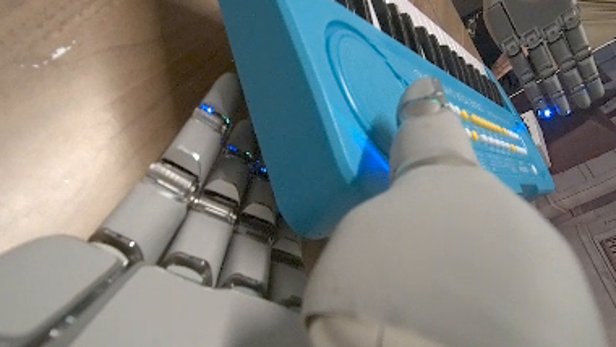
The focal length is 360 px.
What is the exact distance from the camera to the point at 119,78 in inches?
6.37

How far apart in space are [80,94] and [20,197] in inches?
1.80

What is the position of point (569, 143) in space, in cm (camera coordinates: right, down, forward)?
(61.4, -6.1, 86.2)

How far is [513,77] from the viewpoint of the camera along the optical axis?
0.546 metres

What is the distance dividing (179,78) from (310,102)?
0.106m

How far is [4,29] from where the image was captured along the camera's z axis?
5.34 inches

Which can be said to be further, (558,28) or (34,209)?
(558,28)

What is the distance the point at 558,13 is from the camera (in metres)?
0.468

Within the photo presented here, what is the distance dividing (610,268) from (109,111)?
78.9cm

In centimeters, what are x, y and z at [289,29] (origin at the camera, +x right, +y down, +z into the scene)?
(-0.6, -4.0, 11.5)

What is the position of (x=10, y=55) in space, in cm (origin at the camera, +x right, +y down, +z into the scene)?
(-10.8, -3.9, 13.4)

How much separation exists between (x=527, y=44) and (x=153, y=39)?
1.604 feet

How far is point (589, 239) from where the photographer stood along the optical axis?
0.680m

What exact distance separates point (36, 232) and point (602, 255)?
0.824 meters

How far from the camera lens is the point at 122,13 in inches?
6.89

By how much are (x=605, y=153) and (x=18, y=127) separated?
983 mm

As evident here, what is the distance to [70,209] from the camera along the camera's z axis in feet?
0.422

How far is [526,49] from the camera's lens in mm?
500

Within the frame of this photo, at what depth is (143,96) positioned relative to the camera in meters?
0.168
